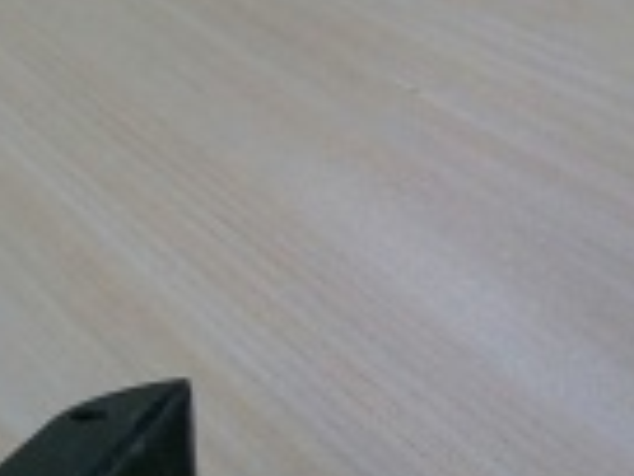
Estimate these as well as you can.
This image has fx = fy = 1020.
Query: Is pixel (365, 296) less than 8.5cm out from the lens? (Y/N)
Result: N
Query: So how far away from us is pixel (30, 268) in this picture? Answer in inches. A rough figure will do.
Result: 7in
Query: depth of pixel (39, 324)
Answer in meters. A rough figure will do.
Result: 0.18m
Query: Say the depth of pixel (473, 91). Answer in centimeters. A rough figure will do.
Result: 19cm
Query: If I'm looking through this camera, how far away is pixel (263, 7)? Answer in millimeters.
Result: 220mm
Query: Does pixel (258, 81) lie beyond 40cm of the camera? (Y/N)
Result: N
